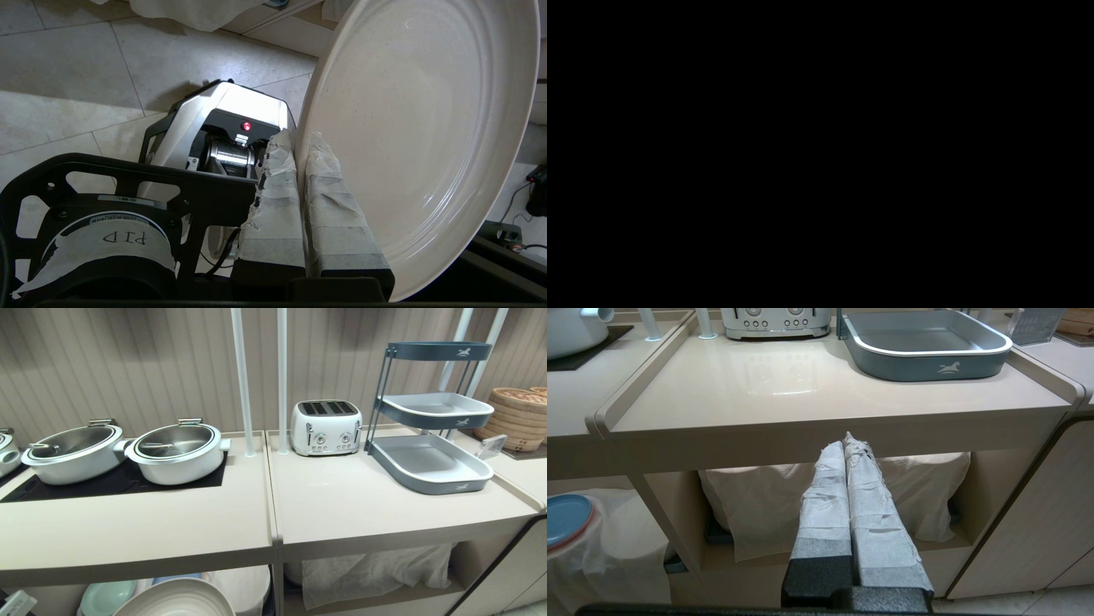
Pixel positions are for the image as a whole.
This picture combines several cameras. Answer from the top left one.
In this picture, how far from the camera is the point at (148, 107) (inches)? Leave out the unit. -> 39.5
Estimate the real-world distance between the point at (14, 148) and the point at (169, 90). Answer in inches. Leave out the unit. -> 20.3
Estimate how far the point at (91, 108) lies from the point at (9, 149) in the physical scene. Answer in inches. Leave out the unit. -> 10.5
